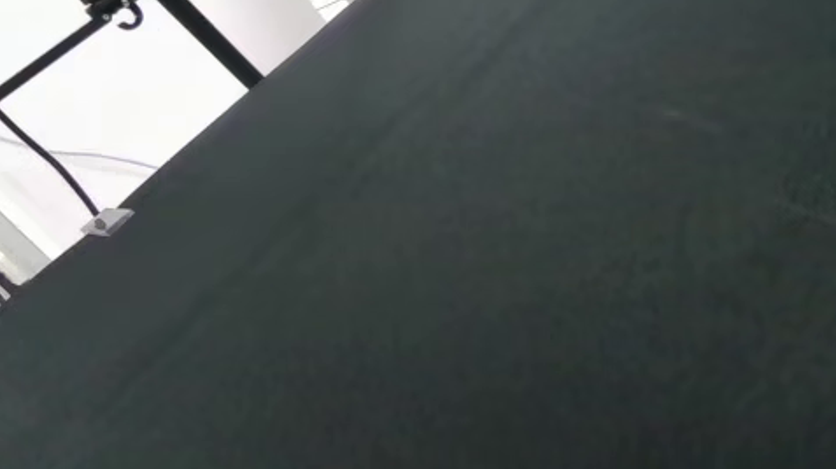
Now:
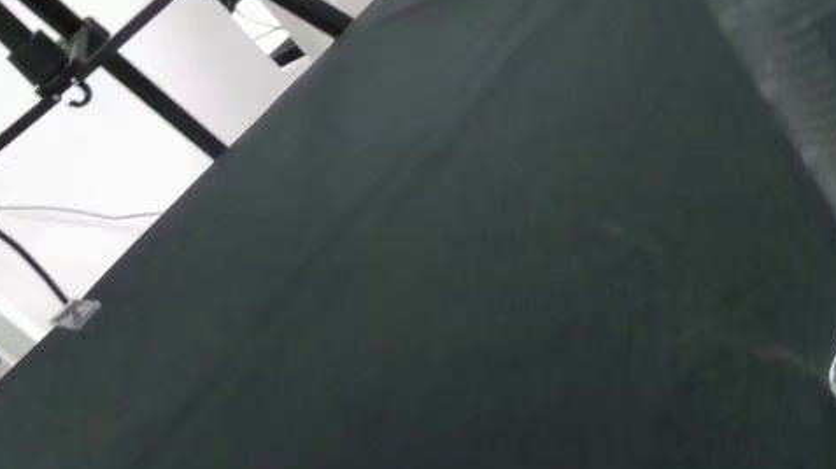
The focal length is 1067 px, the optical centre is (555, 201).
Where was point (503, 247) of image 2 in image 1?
[548, 138]
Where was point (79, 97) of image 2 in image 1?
[129, 19]
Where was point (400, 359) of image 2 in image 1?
[430, 247]
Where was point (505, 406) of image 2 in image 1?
[539, 286]
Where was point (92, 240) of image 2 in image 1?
hidden
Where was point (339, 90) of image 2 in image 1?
[388, 10]
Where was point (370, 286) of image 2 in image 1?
[404, 182]
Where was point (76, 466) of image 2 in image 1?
[89, 358]
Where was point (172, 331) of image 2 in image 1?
[199, 233]
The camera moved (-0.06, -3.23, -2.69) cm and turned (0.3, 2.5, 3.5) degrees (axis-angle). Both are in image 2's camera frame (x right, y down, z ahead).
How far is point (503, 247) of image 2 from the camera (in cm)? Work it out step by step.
Match in image 1: (548, 138)
Lens distortion: small
Corrected for the turn = (548, 138) rotated by (-0.3, -2.5, -3.5) degrees = (498, 145)
Parallax in y = 145 − 247 = -102 px
Pixels from centre = 145 − 201 = -56 px
Depth = (focal length × move down − pixels from centre × move ahead) / parallax = (1067 × (-3.23) − (-56) × (-2.69)) / (-102) = (-3446.41 − 150.64) / (-102) = -3597.05 / (-102) = 35.3 cm
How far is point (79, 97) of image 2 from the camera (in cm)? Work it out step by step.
Match in image 1: (129, 19)
Lens distortion: small
Corrected for the turn = (129, 19) rotated by (-0.3, -2.5, -3.5) degrees = (64, 50)
Parallax in y = 50 − 97 = -47 px
Pixels from centre = 50 − 201 = -151 px
Depth = (focal length × move down − pixels from centre × move ahead) / parallax = (1067 × (-3.23) − (-151) × (-2.69)) / (-47) = (-3446.41 − 406.19) / (-47) = -3852.6 / (-47) = 82.0 cm
